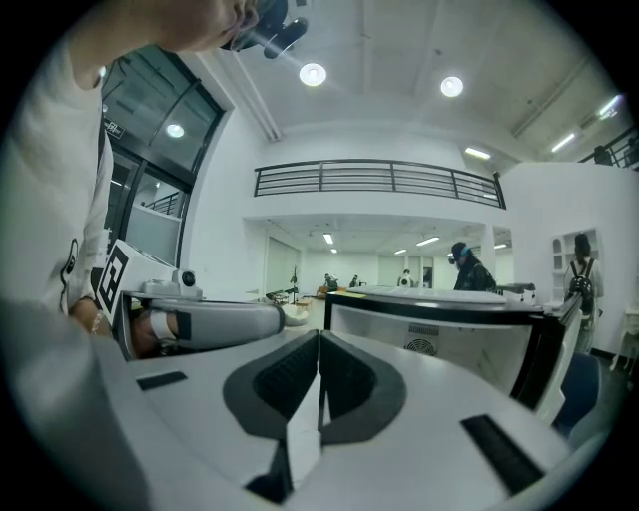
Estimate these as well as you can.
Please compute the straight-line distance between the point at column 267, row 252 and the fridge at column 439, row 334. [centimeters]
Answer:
Roughly 442.0 centimeters in a straight line.
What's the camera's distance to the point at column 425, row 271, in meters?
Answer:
Approximately 6.893 meters.
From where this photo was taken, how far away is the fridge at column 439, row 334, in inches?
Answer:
About 13.2 inches.
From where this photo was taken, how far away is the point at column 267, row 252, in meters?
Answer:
Somewhere near 4.270 meters.
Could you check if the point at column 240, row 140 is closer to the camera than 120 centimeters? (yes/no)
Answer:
no
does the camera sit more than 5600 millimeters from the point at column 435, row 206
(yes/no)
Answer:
no
